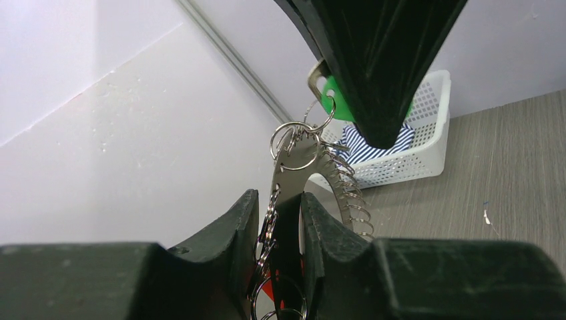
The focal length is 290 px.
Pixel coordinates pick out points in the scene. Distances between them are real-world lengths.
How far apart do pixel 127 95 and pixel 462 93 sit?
777 millimetres

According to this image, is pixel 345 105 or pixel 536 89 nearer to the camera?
pixel 345 105

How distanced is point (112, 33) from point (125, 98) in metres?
0.164

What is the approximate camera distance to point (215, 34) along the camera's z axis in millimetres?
853

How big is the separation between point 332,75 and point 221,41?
82.9 centimetres

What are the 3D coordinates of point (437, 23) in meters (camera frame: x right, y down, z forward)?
(0.061, -0.055, 0.113)

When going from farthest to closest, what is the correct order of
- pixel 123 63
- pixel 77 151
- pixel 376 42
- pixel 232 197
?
pixel 232 197 → pixel 123 63 → pixel 77 151 → pixel 376 42

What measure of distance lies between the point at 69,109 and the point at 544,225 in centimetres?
87.0

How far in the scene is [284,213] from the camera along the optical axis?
125 millimetres

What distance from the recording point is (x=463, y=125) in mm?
618

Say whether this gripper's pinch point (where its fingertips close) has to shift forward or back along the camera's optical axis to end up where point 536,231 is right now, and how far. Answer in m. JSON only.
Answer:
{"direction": "forward", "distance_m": 0.230}

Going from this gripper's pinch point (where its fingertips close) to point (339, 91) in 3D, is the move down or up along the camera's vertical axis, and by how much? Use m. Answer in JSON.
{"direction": "up", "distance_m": 0.049}

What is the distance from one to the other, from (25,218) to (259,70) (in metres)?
0.673

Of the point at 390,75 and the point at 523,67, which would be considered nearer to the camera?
the point at 390,75

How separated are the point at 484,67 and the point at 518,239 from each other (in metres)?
0.364

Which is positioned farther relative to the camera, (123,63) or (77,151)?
(123,63)

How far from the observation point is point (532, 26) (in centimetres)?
50.3

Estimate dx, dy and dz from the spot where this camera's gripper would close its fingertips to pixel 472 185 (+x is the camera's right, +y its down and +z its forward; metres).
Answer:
(0.330, 0.023, 0.345)

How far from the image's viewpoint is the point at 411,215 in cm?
53.7

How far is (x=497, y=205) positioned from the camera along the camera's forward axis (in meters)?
0.441

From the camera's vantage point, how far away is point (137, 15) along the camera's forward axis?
73.7cm

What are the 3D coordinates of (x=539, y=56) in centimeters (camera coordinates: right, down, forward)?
(47.4, -19.5, 52.6)

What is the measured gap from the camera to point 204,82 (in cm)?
82.8

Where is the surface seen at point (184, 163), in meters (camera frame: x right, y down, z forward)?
(-0.258, 0.003, 0.757)

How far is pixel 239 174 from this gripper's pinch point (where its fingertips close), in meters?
0.717

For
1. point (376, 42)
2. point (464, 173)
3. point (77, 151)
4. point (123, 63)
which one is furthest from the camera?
point (123, 63)

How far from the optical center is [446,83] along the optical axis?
0.584 m
